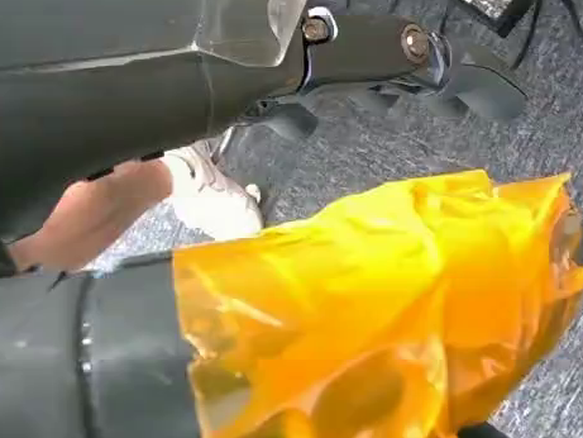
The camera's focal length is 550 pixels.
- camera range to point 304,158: 112 cm
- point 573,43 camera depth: 77 cm
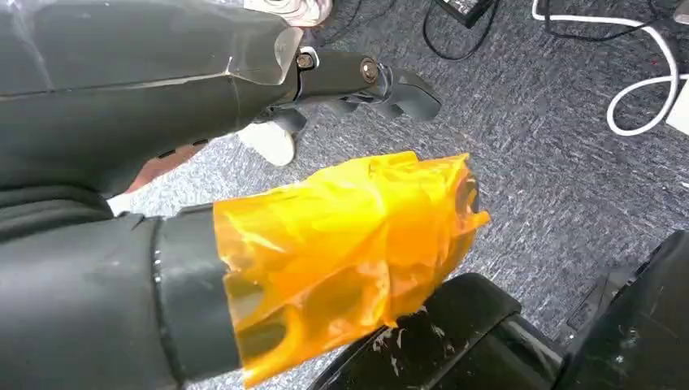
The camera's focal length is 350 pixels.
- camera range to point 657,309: 11 cm
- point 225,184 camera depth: 129 cm
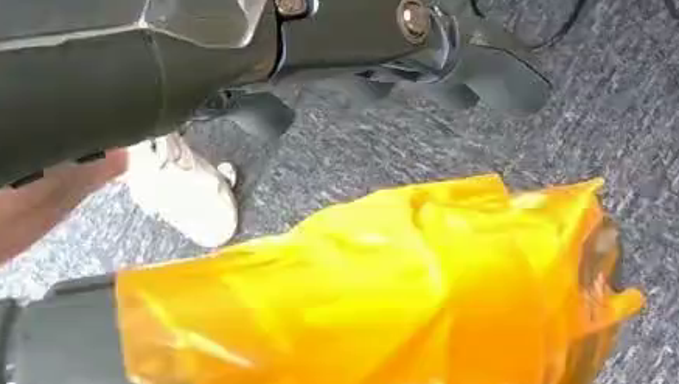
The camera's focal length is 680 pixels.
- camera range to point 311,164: 107 cm
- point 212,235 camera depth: 112 cm
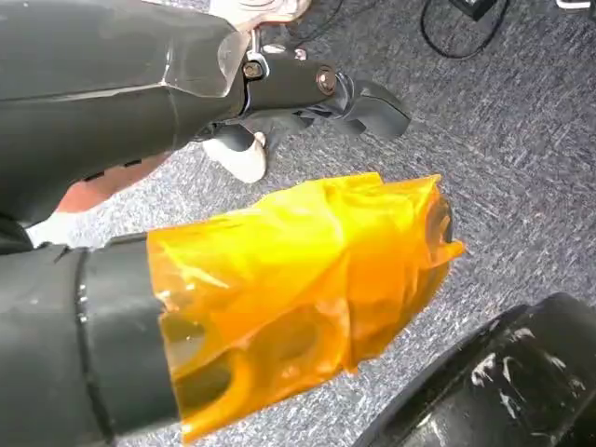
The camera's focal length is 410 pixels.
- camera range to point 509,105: 73 cm
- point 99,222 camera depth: 160 cm
